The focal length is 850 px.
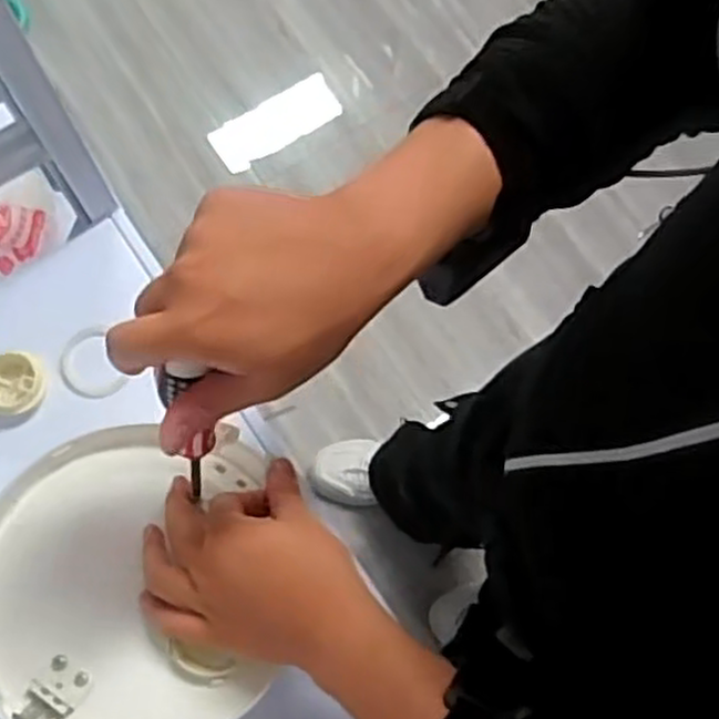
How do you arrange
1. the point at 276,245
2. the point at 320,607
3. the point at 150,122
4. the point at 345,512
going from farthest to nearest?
the point at 150,122, the point at 345,512, the point at 320,607, the point at 276,245

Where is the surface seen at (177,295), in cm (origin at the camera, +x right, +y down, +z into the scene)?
(-8.0, -2.8, 37.6)

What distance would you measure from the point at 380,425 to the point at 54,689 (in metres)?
1.180

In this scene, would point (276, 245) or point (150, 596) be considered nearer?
point (276, 245)

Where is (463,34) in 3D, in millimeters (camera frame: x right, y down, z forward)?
(228, -711, 1888)

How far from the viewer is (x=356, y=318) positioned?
39.7 cm

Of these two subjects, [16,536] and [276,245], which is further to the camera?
[16,536]

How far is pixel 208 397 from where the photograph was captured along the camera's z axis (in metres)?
0.402

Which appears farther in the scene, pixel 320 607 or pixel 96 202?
pixel 96 202

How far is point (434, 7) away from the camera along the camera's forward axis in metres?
1.904

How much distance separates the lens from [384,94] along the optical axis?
187.6 cm

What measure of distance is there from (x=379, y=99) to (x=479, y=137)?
1.535 metres

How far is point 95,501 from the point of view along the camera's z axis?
1.827 ft

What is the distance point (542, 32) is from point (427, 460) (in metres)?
0.659

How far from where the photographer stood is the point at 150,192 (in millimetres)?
1868

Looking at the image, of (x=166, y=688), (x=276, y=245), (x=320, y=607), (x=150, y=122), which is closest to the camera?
(x=276, y=245)

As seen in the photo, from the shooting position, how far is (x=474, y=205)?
0.407 meters

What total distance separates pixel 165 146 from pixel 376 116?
0.474 meters

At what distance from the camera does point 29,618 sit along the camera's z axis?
0.515 m

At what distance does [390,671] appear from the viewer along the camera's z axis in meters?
0.446

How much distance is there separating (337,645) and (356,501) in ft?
3.622

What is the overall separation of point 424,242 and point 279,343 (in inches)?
3.25

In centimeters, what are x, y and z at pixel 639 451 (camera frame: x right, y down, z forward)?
(11.6, 3.8, 35.3)
